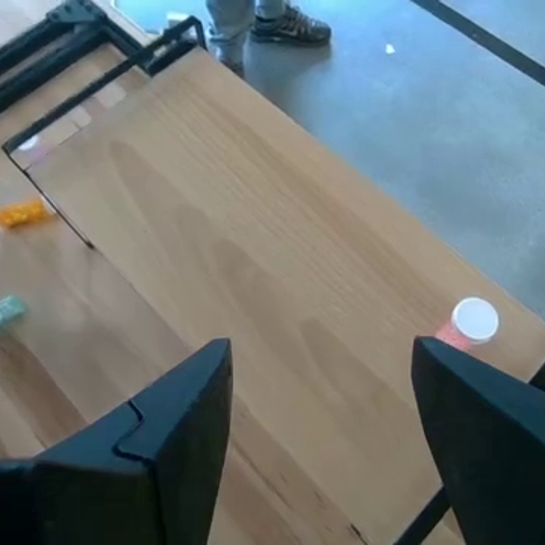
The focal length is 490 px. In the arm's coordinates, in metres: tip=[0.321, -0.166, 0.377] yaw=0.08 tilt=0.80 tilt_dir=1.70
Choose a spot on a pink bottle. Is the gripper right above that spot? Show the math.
Pink bottle: pixel (471, 321)
Where the gripper would land: (319, 451)
Gap right in the image ≈ 0.092 m
Gap up in the image ≈ 0.068 m
Image right, in the arm's axes = (cos(yaw), sin(yaw)) = (cos(0.08), sin(0.08)) = (0.997, 0.080)
Image up, in the arm's axes = (-sin(yaw), cos(yaw)) = (-0.080, 0.997)
Move = gap right · image right + gap up · image up = 0.092 · (0.997, 0.080) + 0.068 · (-0.080, 0.997) = (0.086, 0.075) m
New position = tip + move = (0.321, -0.166) + (0.086, 0.075) = (0.407, -0.091) m
Length of the move = √(0.086² + 0.075²) = 0.114 m
Lined up (within 0.02 m)? 0.114 ≥ 0.02, so no
